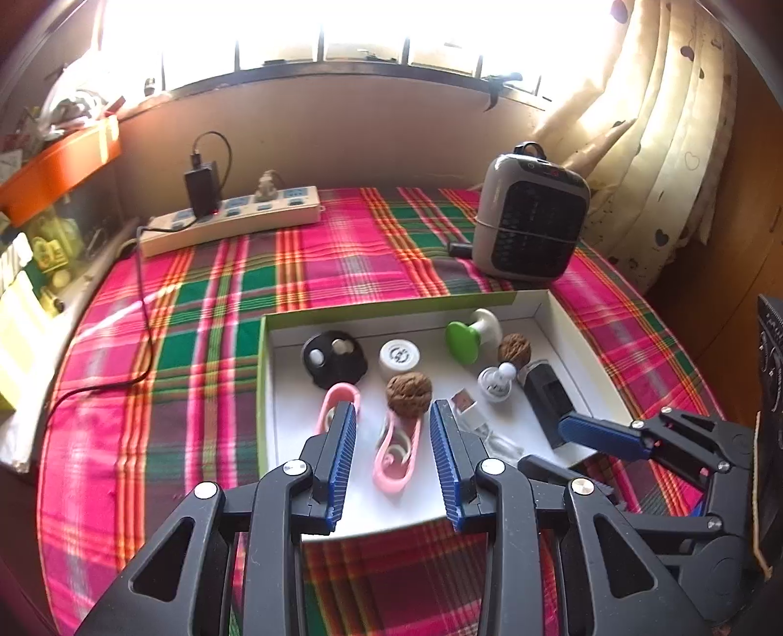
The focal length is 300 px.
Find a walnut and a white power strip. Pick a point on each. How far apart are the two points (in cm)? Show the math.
Walnut: at (409, 392), depth: about 17.5 cm
White power strip: at (297, 206), depth: about 33.6 cm
Gap across the image: about 22.8 cm
Depth gap = 33.6 - 17.5 = 16.1 cm
Straight-line distance = sqrt(gap across the image^2 + depth gap^2) = sqrt(22.8^2 + 16.1^2) = 27.9 cm
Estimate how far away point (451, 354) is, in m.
0.229
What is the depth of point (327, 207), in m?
0.393
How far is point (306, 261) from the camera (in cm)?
29.8
